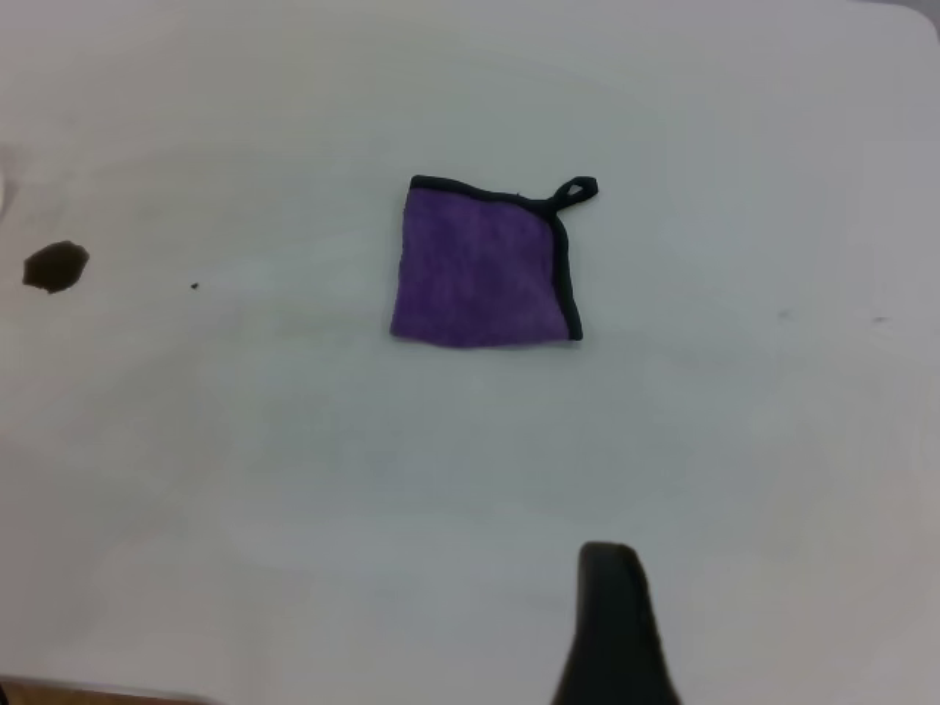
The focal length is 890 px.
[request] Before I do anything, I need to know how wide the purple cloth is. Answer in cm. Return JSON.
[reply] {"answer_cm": 9.9}
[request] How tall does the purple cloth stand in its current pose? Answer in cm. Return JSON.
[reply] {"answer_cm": 1.6}
